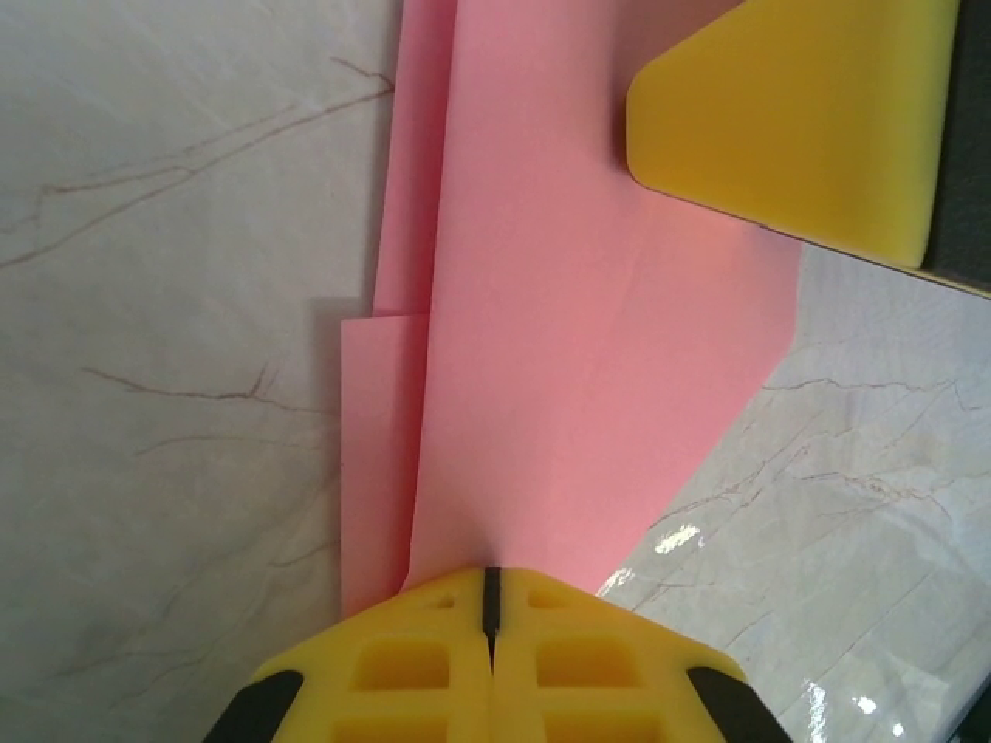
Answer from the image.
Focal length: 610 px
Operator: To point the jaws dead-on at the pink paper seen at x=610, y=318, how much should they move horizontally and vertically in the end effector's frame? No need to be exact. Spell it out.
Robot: Right: two centimetres, up: four centimetres.
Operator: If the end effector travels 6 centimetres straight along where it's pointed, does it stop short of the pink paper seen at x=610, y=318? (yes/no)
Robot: No.
